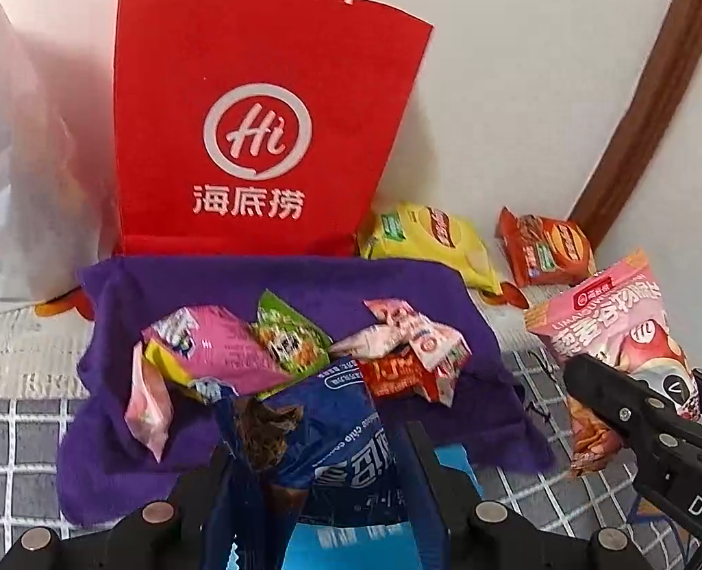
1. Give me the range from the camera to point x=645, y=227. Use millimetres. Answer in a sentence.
The depth of point x=645, y=227 is 577 mm.
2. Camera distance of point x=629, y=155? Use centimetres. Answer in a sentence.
The range from the camera to point x=629, y=155 is 56.5 cm.
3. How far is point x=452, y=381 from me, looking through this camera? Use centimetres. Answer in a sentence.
Point x=452, y=381 is at a depth of 35.9 cm.
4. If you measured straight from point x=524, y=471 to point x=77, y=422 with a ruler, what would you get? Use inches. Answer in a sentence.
Going straight from point x=524, y=471 to point x=77, y=422 covers 14.0 in.
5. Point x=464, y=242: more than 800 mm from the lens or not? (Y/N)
N
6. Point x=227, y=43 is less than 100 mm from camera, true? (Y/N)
N
